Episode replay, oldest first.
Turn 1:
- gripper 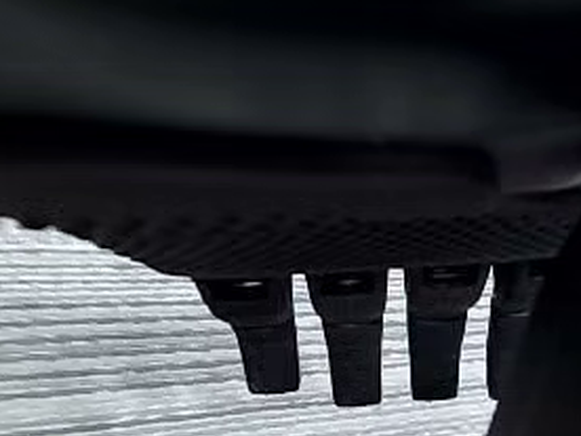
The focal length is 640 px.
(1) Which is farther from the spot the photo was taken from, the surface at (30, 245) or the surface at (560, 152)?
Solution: the surface at (30, 245)
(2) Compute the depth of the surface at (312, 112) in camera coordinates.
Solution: about 2.3 in
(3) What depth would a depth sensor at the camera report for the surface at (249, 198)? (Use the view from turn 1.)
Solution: about 2.8 in
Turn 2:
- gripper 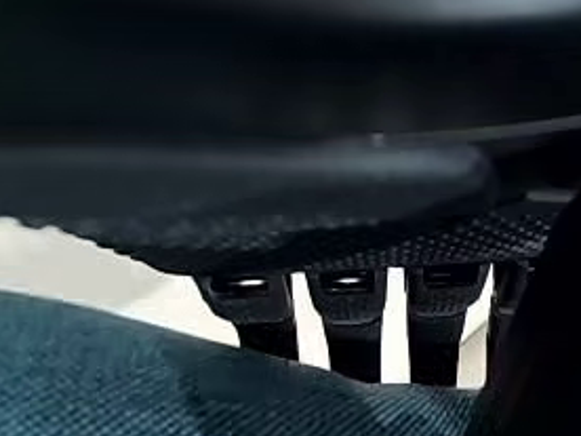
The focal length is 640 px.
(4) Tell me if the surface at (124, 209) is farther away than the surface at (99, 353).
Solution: no
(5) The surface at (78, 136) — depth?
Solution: about 2.4 in
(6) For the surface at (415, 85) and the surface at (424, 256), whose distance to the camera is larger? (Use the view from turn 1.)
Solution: the surface at (424, 256)
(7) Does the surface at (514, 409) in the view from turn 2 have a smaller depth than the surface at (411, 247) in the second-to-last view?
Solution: yes
